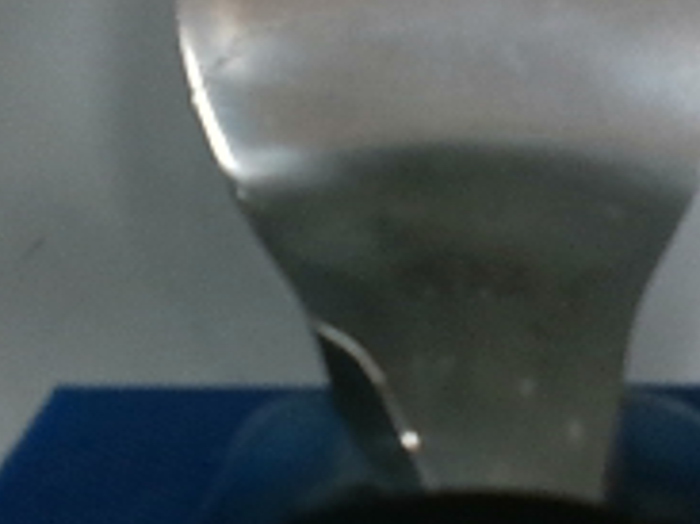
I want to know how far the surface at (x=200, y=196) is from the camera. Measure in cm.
Roughly 12.4 cm.
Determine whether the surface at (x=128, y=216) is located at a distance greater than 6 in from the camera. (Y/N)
N
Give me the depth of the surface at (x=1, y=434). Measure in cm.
It's about 11.2 cm away.
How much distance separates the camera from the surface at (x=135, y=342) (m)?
I'd say 0.117 m.
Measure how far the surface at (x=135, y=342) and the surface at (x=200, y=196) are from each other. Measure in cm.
Approximately 1.7 cm.
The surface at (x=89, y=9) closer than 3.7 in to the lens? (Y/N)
N
